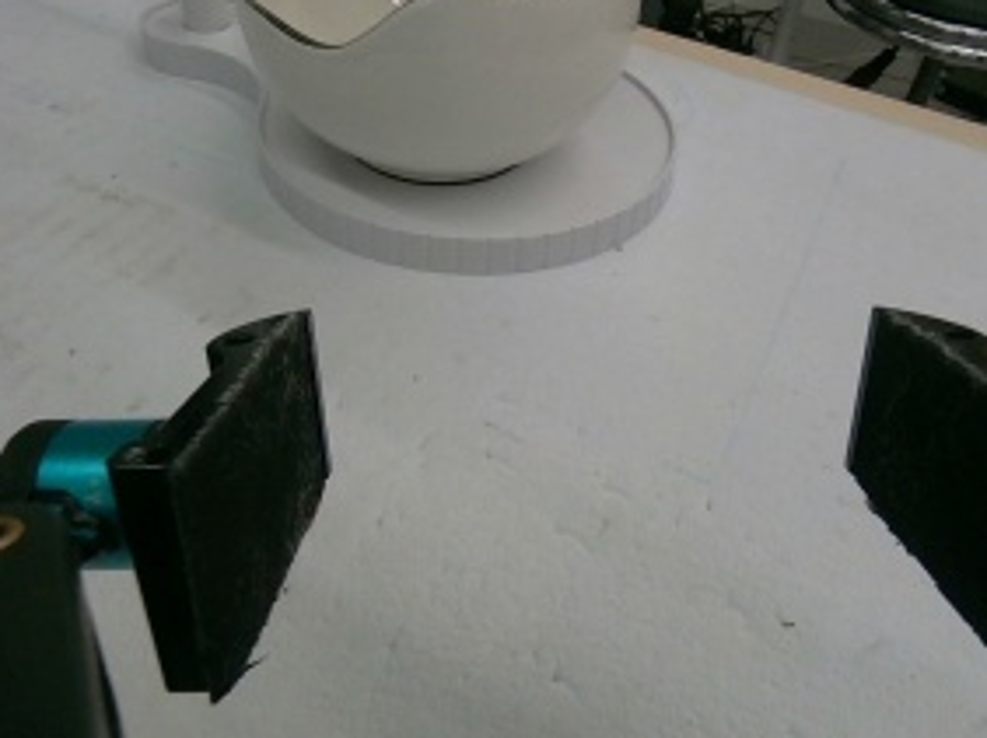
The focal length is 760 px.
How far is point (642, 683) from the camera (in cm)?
17.0
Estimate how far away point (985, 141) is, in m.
0.38
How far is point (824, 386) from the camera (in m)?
0.24
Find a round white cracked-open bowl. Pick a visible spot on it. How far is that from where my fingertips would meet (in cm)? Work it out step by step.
Where the fingertips would meet: at (588, 442), depth ≈ 11.2 cm
Round white cracked-open bowl: at (442, 75), depth ≈ 21.7 cm
Forward = object depth − fingertip depth = 21.7 − 11.2 = 10.5 cm
Right of the fingertips ≈ -3.3 cm
Down from the fingertips ≈ -9.9 cm
Distance = √(forward² + right² + down²) = √(10.5² + (-3.3)² + (-9.9)²) = 14.8 cm
